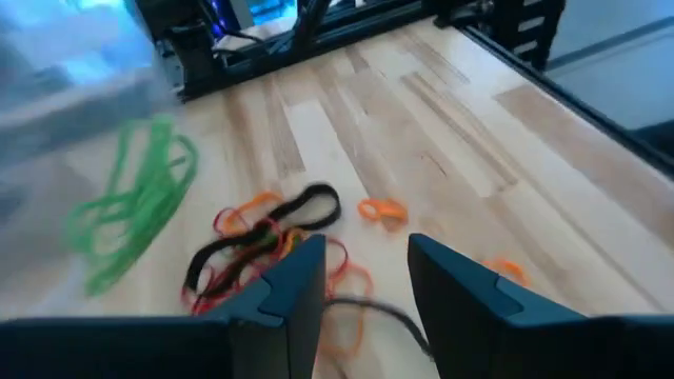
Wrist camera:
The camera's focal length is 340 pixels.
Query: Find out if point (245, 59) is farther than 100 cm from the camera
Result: no
